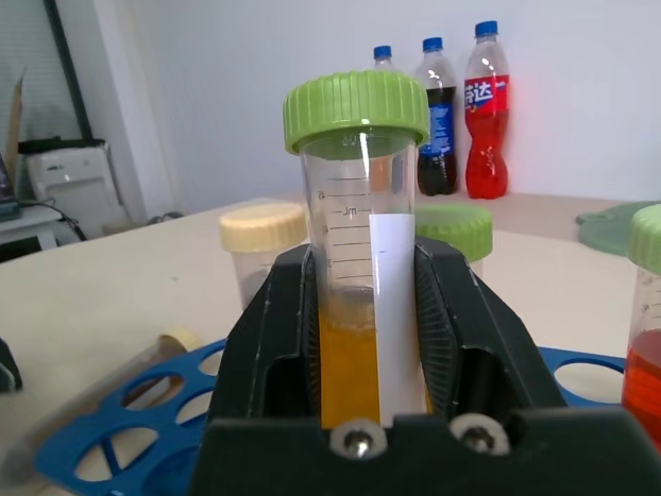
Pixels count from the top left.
From where the camera stands, is the spot at (x=174, y=220) or the spot at (x=464, y=88) closer? Answer in a sentence.
When the spot at (x=174, y=220) and the spot at (x=464, y=88) are compared by distance to the camera, the closer is the spot at (x=464, y=88).
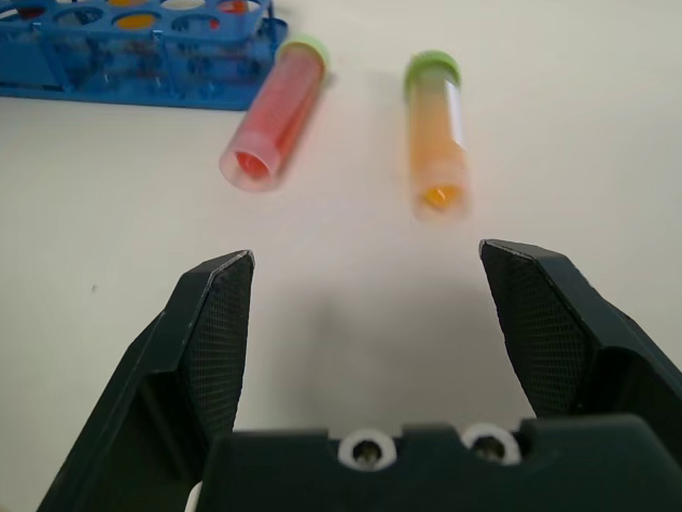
From where the camera stands, is the spot at (x=167, y=417) or the spot at (x=80, y=50) closer? Answer in a sentence.
When the spot at (x=167, y=417) and the spot at (x=80, y=50) are compared by distance to the camera, the closer is the spot at (x=167, y=417).
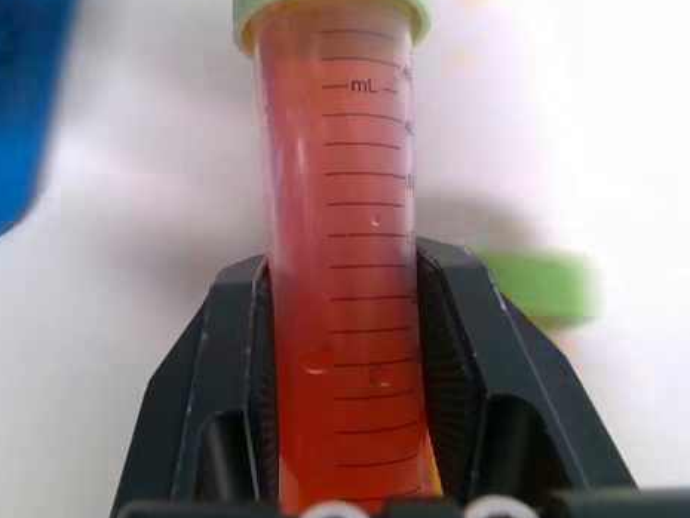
From where the camera stands, is the spot at (x=539, y=388) or the spot at (x=20, y=153) closer? Answer in a sentence.
When the spot at (x=539, y=388) and the spot at (x=20, y=153) are compared by distance to the camera, the closer is the spot at (x=539, y=388).
